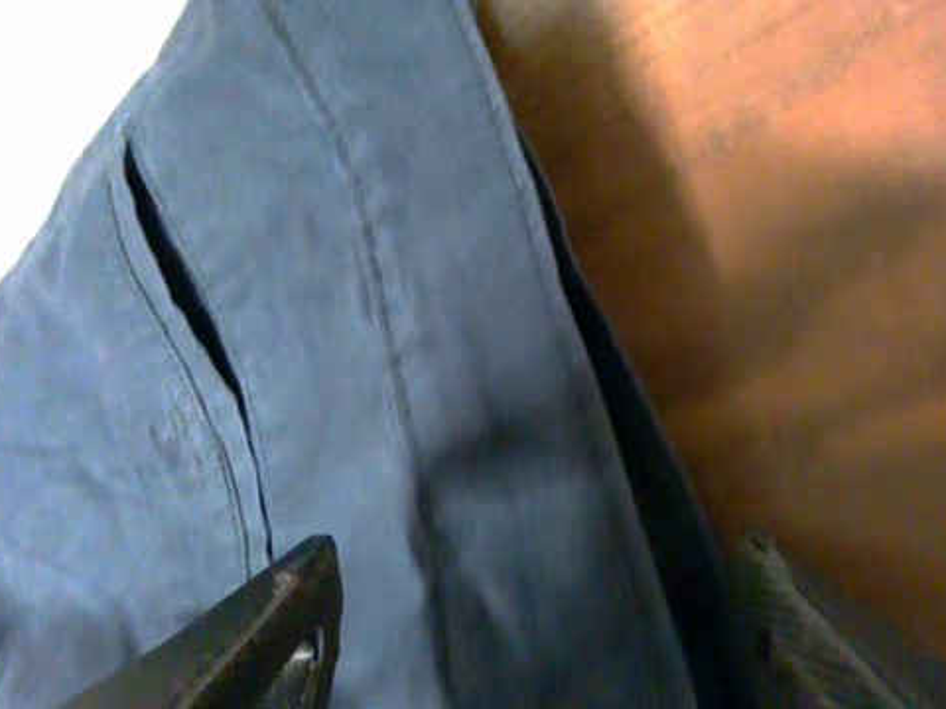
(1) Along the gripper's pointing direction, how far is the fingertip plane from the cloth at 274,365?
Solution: 78 mm
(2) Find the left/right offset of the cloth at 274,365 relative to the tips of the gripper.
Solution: 68 mm to the left
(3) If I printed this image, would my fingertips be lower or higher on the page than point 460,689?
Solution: higher
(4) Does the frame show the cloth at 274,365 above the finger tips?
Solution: yes
